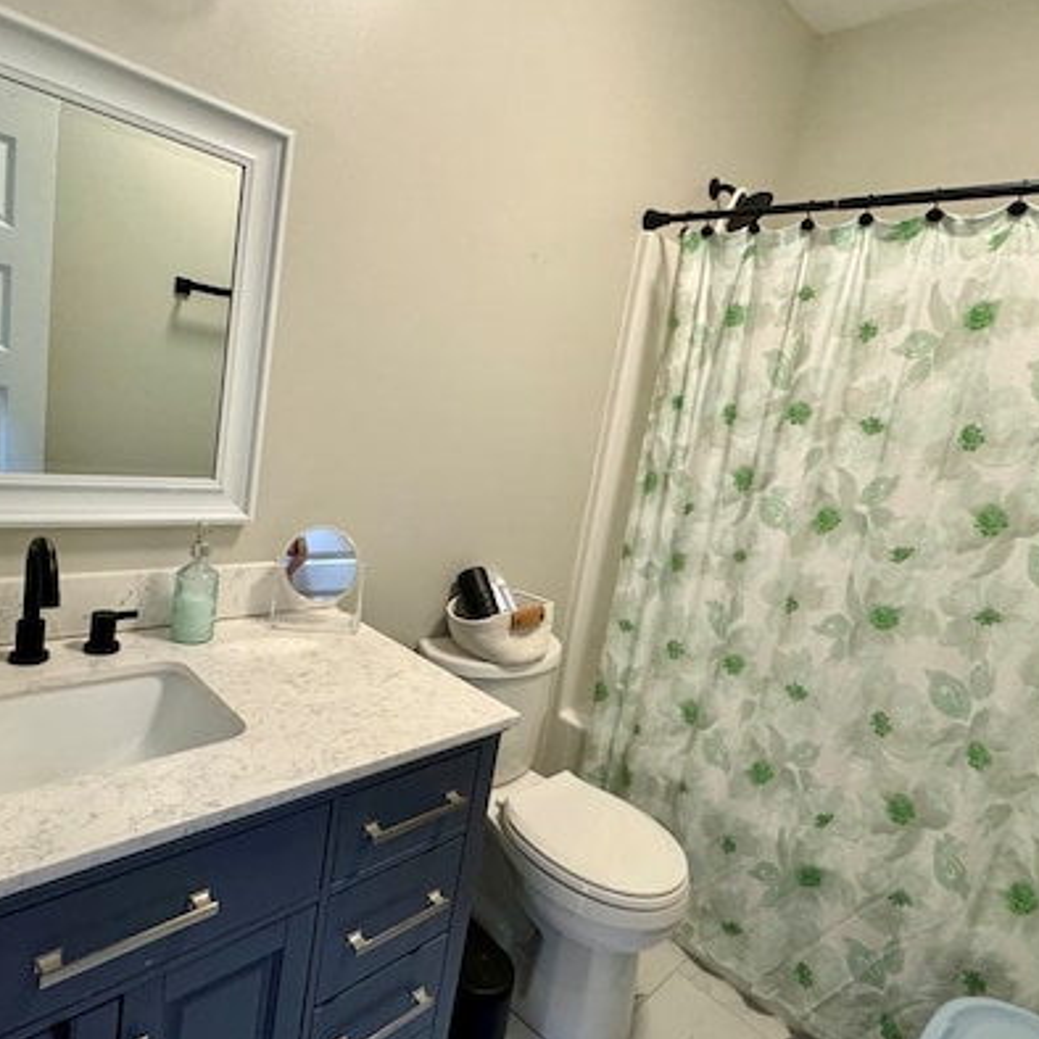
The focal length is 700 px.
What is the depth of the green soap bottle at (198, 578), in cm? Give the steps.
Opposite edges: (201, 526), (190, 644)
Real size ≈ 20.9 cm
Apparent size = √((201 − 190)² + (644 − 526)²) = 119 px
Distance from the camera = focal length × real size / apparent size = 700 × 20.9 / 119 = 122.9 cm
